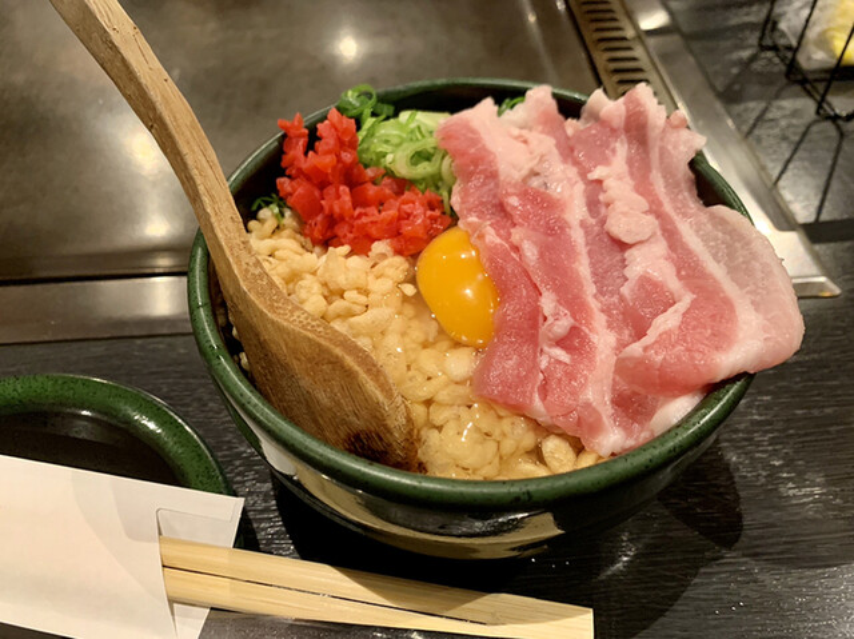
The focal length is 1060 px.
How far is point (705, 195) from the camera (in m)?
0.306
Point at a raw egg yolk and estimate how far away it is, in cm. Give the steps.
Location: (458, 287)
Endpoints: (439, 235), (479, 347)
Apparent span = √((479 − 439)² + (347 − 235)²) = 119 px
Physical span ≈ 3.4 cm
Depth = focal length × physical span / apparent span = 1060 × 3.4 / 119 = 30.3 cm
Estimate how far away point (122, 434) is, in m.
0.296
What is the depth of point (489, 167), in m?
0.312
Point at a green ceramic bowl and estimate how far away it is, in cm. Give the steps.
Location: (426, 495)
Endpoints: (190, 279), (634, 511)
Apparent span = √((634 − 190)² + (511 − 279)²) = 501 px
Physical span ≈ 11.8 cm
Depth = focal length × physical span / apparent span = 1060 × 11.8 / 501 = 25.0 cm
